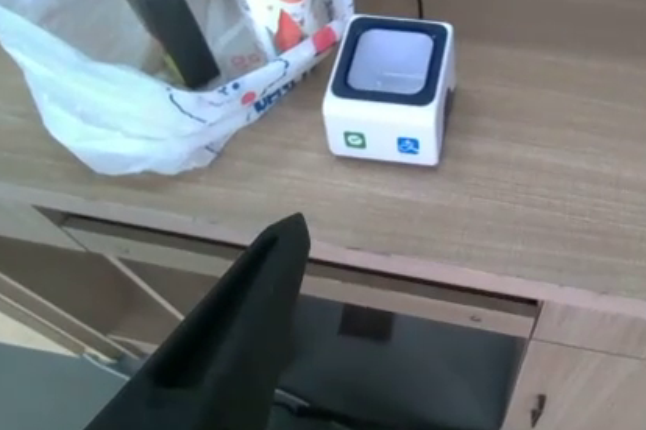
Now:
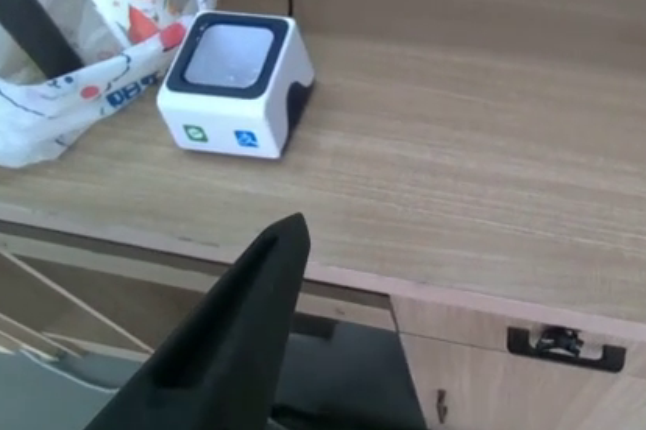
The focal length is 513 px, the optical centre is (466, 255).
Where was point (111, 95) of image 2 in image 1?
[259, 101]
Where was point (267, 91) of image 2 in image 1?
[436, 97]
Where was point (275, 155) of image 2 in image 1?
[433, 162]
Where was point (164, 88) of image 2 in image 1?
[329, 94]
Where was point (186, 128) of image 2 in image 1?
[346, 135]
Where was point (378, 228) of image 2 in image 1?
[548, 237]
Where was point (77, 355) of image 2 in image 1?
[135, 357]
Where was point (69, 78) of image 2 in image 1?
[236, 84]
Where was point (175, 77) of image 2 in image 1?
[339, 83]
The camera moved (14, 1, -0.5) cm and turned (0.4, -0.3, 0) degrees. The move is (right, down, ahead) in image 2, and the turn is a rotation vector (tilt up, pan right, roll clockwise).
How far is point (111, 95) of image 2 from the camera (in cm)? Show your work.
Same point in image 1: (259, 101)
Lens distortion: small
With the camera's turn undone = (259, 101) rotated by (-0.4, 0.3, 0) degrees = (263, 105)
Disparity in x = 263 - 111 = 152 px
Pixels from centre = 263 - 466 = -203 px
Depth = (focal length · move right - pixels from centre · move ahead) / disparity = (513 · 14 - (-203) · (-0.5)) / 152 = (7182 - 101.5) / 152 = 7080.5 / 152 = 46.6 cm
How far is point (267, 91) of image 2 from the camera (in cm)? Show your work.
Same point in image 1: (436, 97)
Lens distortion: small
With the camera's turn undone = (436, 97) rotated by (-0.4, 0.3, 0) degrees = (439, 101)
Disparity in x = 439 - 267 = 172 px
Pixels from centre = 439 - 466 = -27 px
Depth = (focal length · move right - pixels from centre · move ahead) / disparity = (513 · 14 - (-27) · (-0.5)) / 172 = (7182 - 13.5) / 172 = 7168.5 / 172 = 41.7 cm
